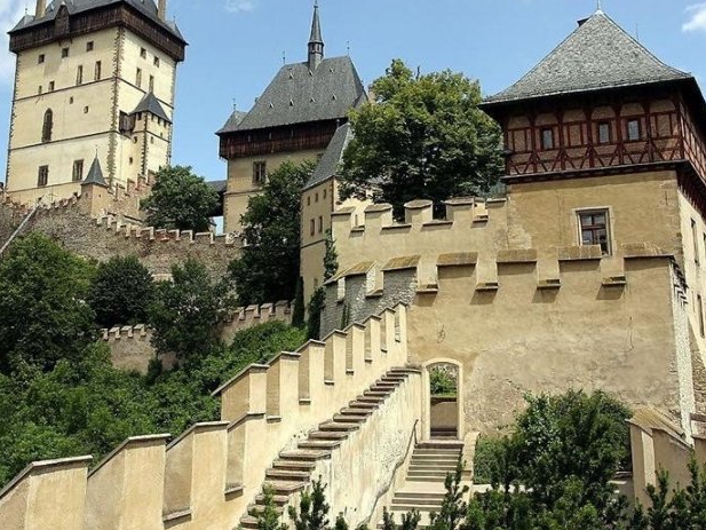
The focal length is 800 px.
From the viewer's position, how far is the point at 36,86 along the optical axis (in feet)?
199

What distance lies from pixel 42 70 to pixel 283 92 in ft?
70.3

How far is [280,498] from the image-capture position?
947cm

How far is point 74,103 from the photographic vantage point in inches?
2306

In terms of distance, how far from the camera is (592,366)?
55.3 ft

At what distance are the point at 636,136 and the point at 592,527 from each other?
1543 centimetres

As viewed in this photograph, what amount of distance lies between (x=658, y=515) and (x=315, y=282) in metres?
21.6

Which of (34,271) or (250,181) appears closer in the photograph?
(34,271)

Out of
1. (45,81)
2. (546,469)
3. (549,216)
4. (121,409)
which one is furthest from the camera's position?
(45,81)

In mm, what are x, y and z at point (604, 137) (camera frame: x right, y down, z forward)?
(6763, -3413, 21378)

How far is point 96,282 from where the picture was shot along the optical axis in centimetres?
3826

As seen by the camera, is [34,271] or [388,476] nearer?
[388,476]

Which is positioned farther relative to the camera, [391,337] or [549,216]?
[549,216]

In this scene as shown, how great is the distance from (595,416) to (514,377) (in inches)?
327

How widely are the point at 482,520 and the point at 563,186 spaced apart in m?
15.9

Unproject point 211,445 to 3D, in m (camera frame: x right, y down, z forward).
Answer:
(-1.54, 1.96, 8.71)

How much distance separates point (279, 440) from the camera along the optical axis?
10.6m

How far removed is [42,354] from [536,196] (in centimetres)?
2110

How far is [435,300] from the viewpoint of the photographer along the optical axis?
17880mm

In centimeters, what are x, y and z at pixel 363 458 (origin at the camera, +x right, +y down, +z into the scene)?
(16, 301, 1249)

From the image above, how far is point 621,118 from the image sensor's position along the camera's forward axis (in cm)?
2115

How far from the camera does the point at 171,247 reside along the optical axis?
1641 inches

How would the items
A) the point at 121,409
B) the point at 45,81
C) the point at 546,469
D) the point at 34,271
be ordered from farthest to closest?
1. the point at 45,81
2. the point at 34,271
3. the point at 121,409
4. the point at 546,469
